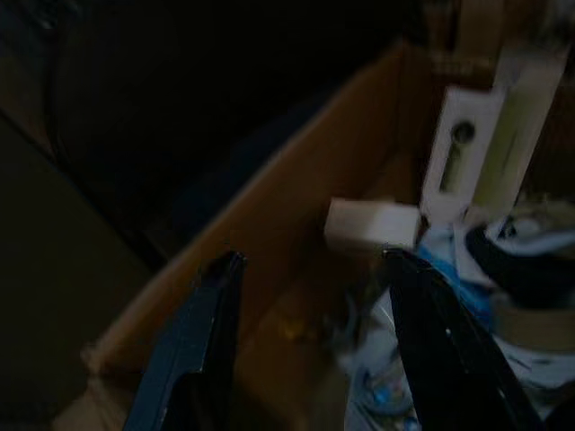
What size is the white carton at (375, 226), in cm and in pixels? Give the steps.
Actual size ≈ 9.2 cm
Endpoints: (325, 223), (419, 229)
Size in pixels = √((419 − 325)² + (229 − 223)²) = 94 px
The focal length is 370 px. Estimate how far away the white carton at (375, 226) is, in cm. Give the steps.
Distance from the camera = focal length × actual size / size in pixels = 370 × 9.2 / 94 = 36.2 cm
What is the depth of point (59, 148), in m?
0.31
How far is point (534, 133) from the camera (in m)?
0.32
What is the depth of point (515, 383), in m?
0.07
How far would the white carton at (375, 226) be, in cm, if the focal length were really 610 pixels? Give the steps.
Distance from the camera = focal length × actual size / size in pixels = 610 × 9.2 / 94 = 59.7 cm
